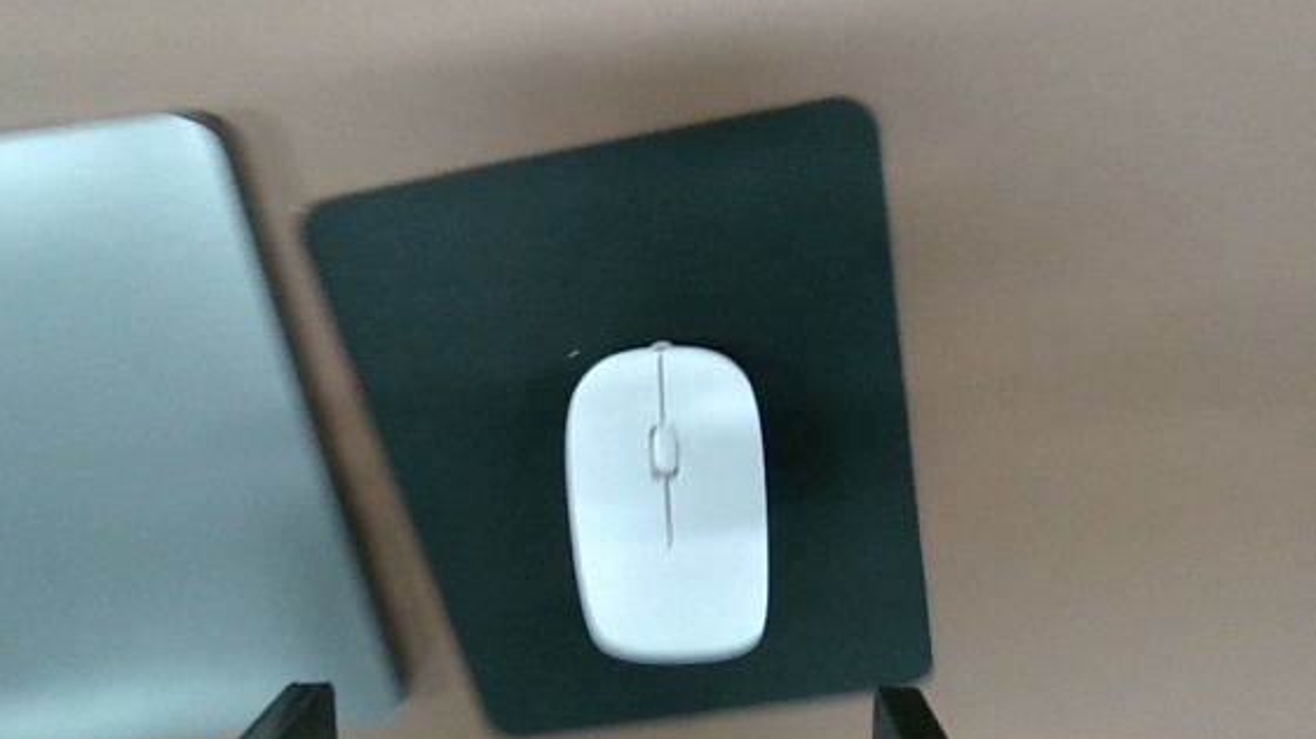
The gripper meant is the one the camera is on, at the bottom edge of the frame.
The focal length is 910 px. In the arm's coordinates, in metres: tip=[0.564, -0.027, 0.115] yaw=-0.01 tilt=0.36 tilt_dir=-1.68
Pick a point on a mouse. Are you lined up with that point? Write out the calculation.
Mouse: pixel (665, 500)
Going straight down, the gripper lands at: (640, 408)
Gap right in the image ≈ 0.006 m
Gap up in the image ≈ -0.027 m
Image right, in the arm's axes = (cos(yaw), sin(yaw)) = (cos(-0.01), sin(-0.01)) = (1.000, -0.010)
Image up, in the arm's axes = (-sin(yaw), cos(yaw)) = (0.010, 1.000)
Move = gap right * image right + gap up * image up = 0.006 * (1.000, -0.010) + (-0.027) * (0.010, 1.000) = (0.006, -0.027) m
New position = tip + move = (0.564, -0.027) + (0.006, -0.027) = (0.570, -0.054) m
Distance to move = sqrt(0.006^2 + (-0.027)^2) = 0.028 m
Lined up (within 0.02 m)? 0.028 >= 0.02, so no
